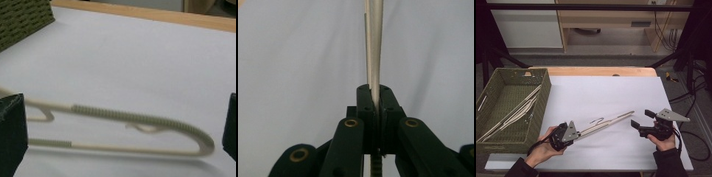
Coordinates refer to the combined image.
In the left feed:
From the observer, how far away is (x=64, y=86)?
0.348 metres

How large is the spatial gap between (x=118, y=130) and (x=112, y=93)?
0.065 m

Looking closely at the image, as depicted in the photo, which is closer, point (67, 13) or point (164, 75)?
point (164, 75)

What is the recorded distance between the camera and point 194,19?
49.8cm

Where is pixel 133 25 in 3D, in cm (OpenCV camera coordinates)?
(2.9, -12.2, 46.9)

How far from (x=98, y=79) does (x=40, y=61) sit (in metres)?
0.131

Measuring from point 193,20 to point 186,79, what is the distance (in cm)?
22.4

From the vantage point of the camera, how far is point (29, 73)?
38.9 centimetres

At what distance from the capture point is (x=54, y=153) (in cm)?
25.6

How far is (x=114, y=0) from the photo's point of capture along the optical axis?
173.1 cm

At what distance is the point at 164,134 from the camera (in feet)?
0.844

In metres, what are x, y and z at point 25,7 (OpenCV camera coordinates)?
(-0.189, -0.166, 0.477)

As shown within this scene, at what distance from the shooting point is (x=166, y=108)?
0.288 meters

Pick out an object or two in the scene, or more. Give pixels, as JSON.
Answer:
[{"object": "hanger", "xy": [130, 118]}]

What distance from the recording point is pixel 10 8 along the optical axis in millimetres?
451

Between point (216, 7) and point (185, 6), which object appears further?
point (216, 7)

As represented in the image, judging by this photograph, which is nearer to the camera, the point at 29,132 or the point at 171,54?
the point at 29,132

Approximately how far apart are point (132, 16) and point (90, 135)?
14.25 inches
